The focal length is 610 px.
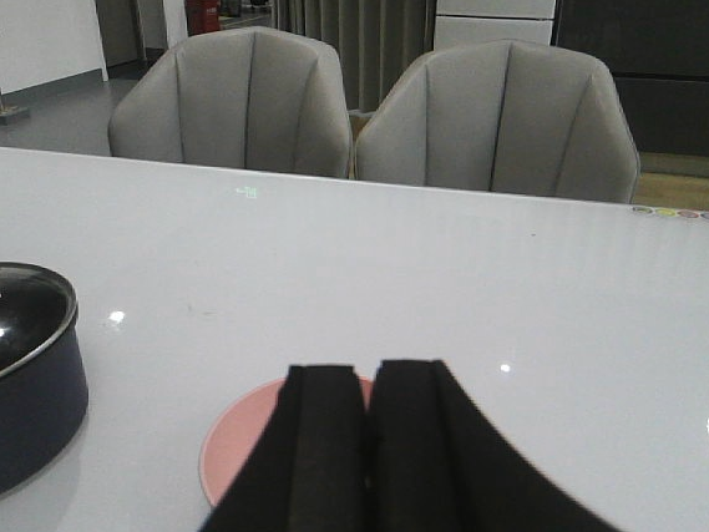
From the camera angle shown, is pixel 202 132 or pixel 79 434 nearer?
pixel 79 434

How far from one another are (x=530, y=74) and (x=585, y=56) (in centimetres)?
9.8

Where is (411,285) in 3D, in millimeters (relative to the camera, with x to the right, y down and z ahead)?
(60, 21, 645)

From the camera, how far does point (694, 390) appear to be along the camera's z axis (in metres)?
0.50

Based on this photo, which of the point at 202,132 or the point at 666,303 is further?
the point at 202,132

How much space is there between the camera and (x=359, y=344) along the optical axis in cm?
55.3

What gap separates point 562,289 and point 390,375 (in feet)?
1.86

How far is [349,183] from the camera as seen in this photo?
913 mm

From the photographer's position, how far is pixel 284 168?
1.23 m

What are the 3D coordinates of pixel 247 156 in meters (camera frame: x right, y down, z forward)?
(-0.223, -0.229, 1.271)

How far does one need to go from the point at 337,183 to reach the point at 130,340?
1.444ft

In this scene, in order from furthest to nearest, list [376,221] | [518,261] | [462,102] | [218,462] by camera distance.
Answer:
[462,102], [376,221], [518,261], [218,462]

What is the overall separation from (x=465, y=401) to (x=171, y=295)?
1.853ft

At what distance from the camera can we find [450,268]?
67.9cm

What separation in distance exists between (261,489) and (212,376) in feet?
1.48

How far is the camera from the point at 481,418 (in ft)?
0.31

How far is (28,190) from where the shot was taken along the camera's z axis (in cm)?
88.5

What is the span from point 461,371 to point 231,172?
57.2 centimetres

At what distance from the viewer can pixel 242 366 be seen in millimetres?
523

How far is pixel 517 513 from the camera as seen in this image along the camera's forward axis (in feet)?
0.23

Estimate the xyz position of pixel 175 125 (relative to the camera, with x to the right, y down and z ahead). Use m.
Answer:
(-0.362, -0.284, 1.230)

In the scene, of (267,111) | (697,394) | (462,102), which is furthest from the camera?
(267,111)

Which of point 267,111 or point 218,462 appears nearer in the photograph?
point 218,462
